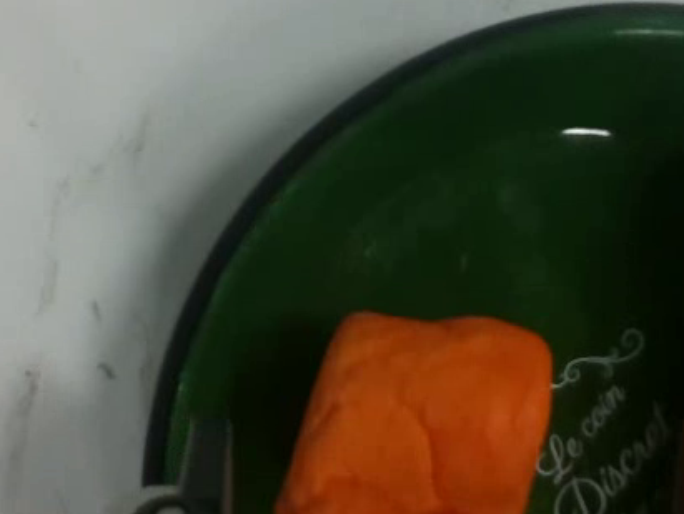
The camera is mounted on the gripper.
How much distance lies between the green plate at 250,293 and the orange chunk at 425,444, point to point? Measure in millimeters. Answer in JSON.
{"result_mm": 54}
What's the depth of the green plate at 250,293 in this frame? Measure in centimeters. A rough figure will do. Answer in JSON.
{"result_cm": 23}
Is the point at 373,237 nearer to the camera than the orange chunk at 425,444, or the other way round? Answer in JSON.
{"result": "orange chunk at 425,444"}
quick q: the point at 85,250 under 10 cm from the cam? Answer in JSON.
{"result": false}
